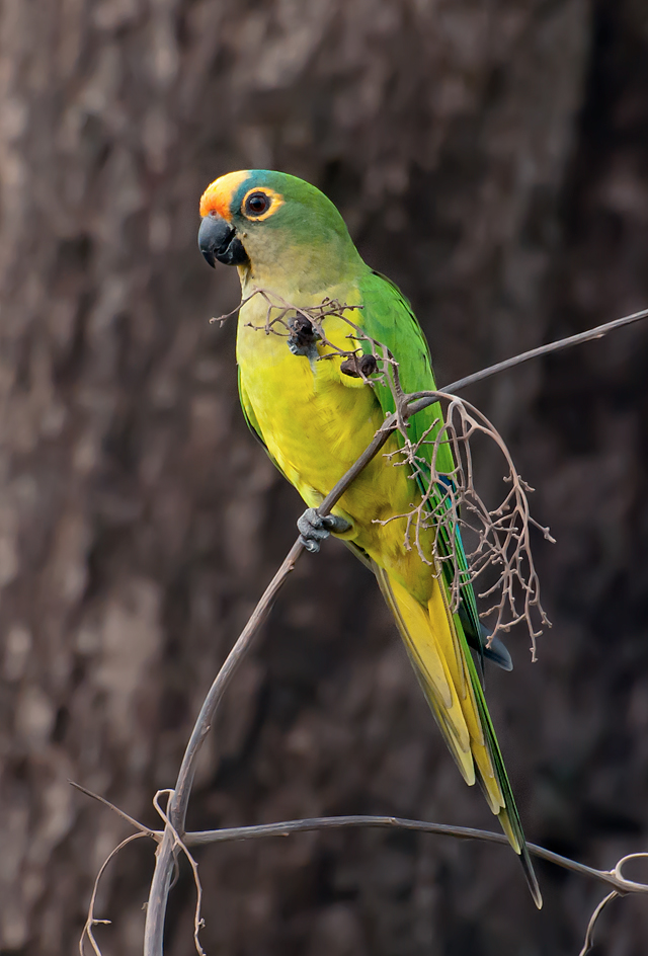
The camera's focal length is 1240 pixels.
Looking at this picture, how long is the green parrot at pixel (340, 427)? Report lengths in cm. 26.0 centimeters
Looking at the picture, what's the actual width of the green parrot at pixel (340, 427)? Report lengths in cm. 5.6 centimeters
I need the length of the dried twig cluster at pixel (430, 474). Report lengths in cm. 11.3 centimeters
